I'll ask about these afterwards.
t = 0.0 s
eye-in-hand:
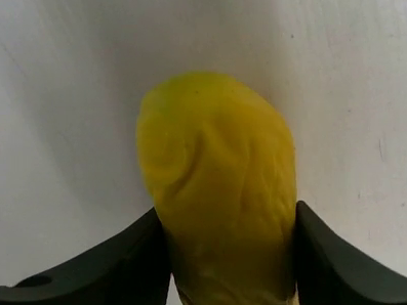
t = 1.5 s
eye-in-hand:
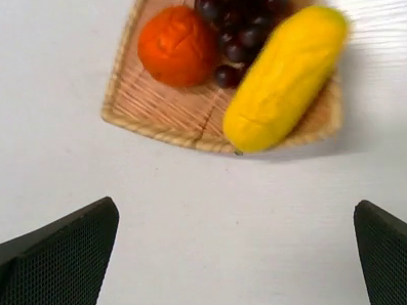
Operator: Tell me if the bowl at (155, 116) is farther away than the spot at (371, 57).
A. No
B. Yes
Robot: B. Yes
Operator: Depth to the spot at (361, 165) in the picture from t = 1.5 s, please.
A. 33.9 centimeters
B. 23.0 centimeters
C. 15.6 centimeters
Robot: A. 33.9 centimeters
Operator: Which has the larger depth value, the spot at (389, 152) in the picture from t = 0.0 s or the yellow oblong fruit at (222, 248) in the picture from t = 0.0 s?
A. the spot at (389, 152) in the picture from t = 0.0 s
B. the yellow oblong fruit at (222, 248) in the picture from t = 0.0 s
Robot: A. the spot at (389, 152) in the picture from t = 0.0 s
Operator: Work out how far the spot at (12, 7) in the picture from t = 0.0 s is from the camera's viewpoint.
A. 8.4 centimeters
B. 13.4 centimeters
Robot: B. 13.4 centimeters
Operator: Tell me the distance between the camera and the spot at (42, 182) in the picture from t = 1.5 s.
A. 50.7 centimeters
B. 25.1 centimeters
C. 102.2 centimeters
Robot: A. 50.7 centimeters
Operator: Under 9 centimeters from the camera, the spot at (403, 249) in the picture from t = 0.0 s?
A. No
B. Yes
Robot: A. No
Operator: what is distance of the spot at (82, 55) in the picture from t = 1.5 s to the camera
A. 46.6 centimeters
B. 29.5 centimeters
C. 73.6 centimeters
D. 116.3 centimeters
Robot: A. 46.6 centimeters
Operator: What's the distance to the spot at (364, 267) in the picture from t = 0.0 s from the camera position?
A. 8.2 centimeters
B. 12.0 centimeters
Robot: A. 8.2 centimeters
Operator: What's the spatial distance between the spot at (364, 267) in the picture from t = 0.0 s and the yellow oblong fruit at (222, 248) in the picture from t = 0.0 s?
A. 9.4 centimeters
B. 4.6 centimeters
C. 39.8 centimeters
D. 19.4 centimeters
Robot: B. 4.6 centimeters
